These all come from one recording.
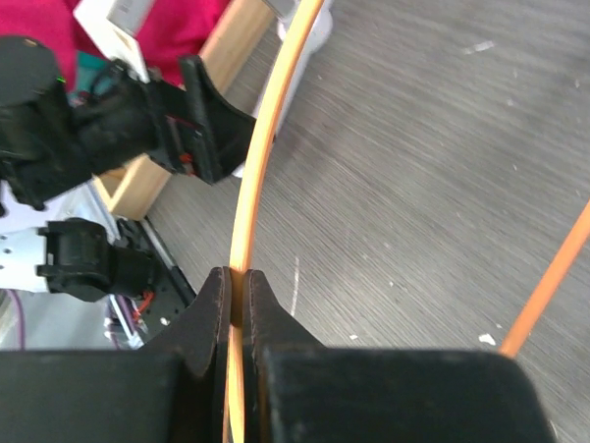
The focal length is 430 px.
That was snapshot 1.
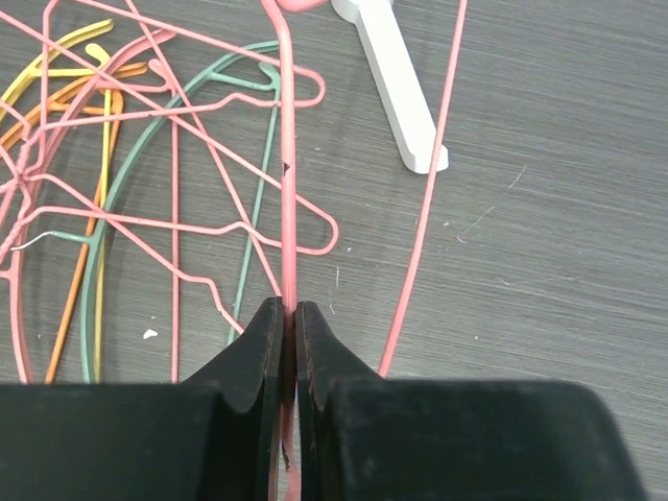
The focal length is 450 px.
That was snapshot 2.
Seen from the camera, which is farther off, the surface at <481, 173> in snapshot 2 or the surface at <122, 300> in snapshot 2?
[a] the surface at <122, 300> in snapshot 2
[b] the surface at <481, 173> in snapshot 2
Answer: b
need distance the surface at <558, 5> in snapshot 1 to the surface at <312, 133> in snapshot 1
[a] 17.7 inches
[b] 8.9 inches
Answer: b
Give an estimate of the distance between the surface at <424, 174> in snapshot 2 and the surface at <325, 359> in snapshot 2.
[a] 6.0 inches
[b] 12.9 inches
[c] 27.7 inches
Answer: b
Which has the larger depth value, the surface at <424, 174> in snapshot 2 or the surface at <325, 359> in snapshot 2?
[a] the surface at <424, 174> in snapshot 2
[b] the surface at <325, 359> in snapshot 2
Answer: a
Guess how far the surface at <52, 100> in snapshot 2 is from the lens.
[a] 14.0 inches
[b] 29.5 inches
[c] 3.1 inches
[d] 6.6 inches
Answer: a
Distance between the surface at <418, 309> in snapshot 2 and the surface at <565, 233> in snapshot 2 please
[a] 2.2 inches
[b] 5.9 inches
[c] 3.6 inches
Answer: b
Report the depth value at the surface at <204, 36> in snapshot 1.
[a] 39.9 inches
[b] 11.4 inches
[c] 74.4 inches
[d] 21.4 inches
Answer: d
